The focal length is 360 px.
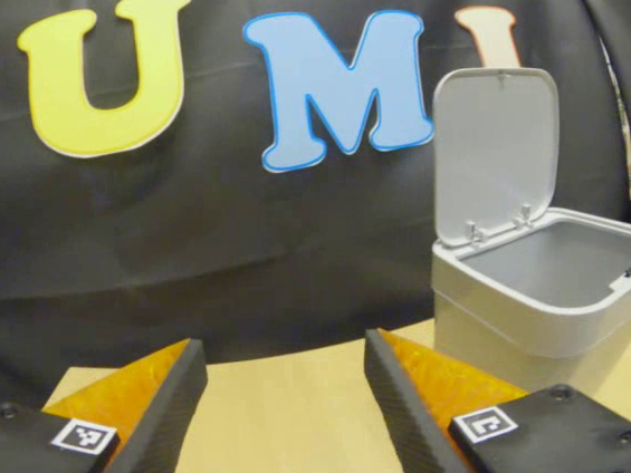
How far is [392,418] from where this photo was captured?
103 mm

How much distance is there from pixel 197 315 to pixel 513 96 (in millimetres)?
773

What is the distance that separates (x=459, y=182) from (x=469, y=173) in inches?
0.80

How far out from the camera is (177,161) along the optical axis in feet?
2.214

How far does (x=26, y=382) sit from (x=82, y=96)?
0.896 metres

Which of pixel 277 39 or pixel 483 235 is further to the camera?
pixel 277 39

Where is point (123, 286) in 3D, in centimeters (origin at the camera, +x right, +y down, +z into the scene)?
(-41.6, 14.0, 70.5)

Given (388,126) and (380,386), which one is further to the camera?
(388,126)

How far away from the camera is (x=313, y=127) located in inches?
28.90

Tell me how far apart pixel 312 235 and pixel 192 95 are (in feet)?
1.413

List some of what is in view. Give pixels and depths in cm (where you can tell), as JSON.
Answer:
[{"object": "grey desktop bin", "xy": [550, 297], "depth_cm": 47.4}, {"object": "wooden table", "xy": [287, 454]}]

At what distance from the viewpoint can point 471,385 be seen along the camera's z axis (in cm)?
9.7

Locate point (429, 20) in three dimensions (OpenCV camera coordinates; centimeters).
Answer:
(32.0, -61.3, 73.4)

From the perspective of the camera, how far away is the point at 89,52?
55.4 centimetres

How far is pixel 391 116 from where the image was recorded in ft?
2.523

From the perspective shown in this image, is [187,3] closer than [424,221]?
Yes

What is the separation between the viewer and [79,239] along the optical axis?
25.70 inches

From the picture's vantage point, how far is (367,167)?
2.580 feet
